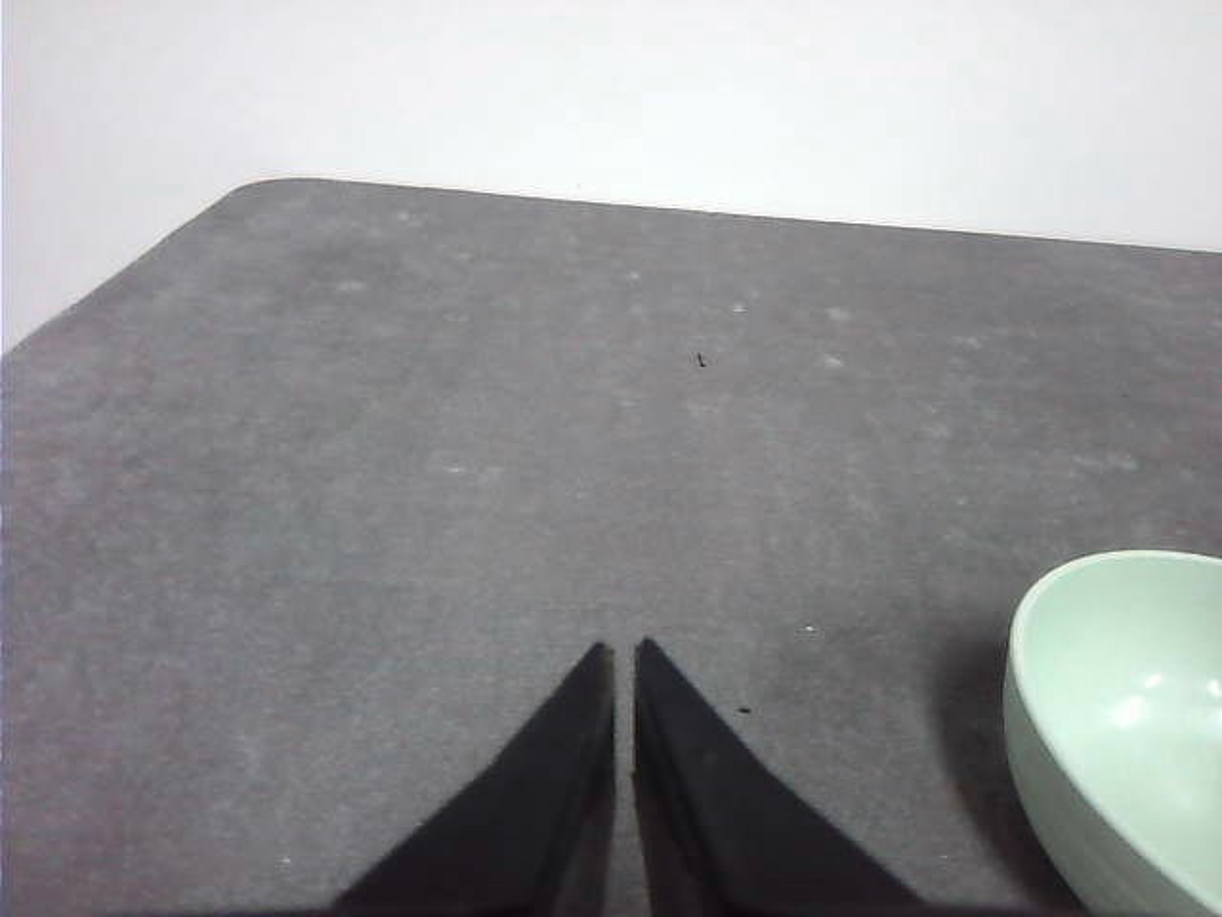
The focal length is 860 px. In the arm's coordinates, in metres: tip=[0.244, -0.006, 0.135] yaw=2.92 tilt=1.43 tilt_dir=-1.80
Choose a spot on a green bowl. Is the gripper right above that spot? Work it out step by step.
Green bowl: pixel (1114, 669)
Spot straight below the gripper: below the image
Gap right in the image ~ 0.156 m
Gap up in the image ~ 0.111 m
Image right, in the arm's axes = (cos(yaw), sin(yaw)) = (cos(2.92), sin(2.92)) = (-0.976, 0.220)
Image up, in the arm's axes = (-sin(yaw), cos(yaw)) = (-0.220, -0.976)
Move = gap right * image right + gap up * image up = 0.156 * (-0.976, 0.220) + 0.111 * (-0.220, -0.976) = (-0.177, -0.074) m
Target = tip + move = (0.244, -0.006) + (-0.177, -0.074) = (0.067, -0.080) m
Distance to move = sqrt((-0.177)**2 + (-0.074)**2) = 0.192 m
Lined up (within 0.02 m)? 0.192 >= 0.02, so no
